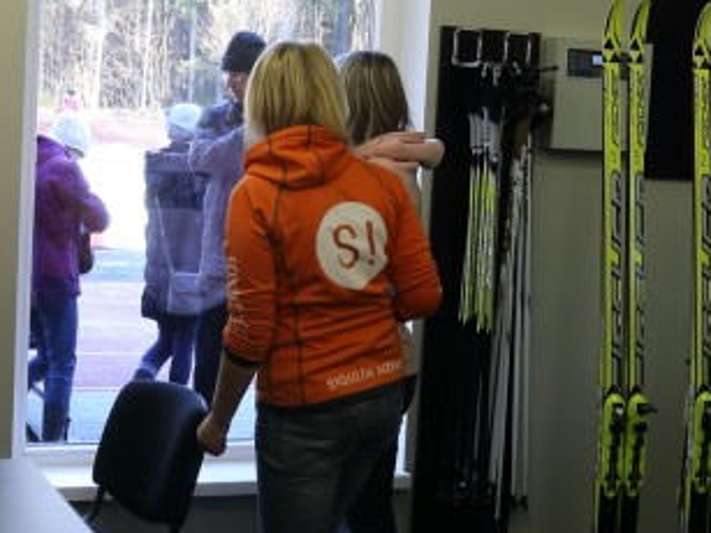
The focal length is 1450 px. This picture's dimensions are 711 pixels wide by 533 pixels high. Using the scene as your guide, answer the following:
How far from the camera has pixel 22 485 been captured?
5.78ft

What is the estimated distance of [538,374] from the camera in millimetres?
4435

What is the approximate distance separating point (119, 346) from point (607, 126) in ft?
5.43

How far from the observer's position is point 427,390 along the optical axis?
4270 millimetres

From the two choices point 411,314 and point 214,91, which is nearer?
point 411,314

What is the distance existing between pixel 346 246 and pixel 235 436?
141cm

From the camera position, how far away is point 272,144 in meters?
3.00

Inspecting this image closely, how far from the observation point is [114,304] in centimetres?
413

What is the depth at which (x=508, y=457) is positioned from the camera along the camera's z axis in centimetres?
435

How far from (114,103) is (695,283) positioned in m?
1.69

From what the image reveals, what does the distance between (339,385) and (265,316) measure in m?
0.22

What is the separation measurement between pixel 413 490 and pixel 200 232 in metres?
0.99

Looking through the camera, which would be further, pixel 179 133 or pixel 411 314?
pixel 179 133

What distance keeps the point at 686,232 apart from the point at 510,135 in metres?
0.78

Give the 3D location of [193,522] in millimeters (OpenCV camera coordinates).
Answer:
(-460, 726, 4093)

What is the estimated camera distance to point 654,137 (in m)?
4.53

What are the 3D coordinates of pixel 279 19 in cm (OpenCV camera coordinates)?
(-22, -72, 423)

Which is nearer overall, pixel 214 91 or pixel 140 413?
pixel 140 413

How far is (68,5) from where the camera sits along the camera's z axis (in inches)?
157

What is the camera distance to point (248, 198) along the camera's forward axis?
2984 mm

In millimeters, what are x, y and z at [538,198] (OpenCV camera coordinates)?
(542, -203, 4373)
